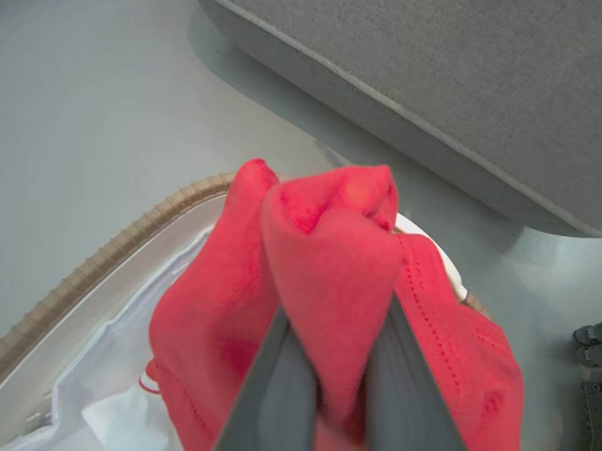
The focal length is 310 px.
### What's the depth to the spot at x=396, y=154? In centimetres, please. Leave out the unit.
39.6

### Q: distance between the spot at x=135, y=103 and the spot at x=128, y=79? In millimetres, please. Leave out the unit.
39

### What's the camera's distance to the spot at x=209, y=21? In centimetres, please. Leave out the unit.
42.4

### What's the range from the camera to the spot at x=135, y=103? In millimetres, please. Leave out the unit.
359

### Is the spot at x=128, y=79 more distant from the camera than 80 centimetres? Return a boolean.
False

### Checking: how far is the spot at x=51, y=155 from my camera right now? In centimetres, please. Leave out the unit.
32.0

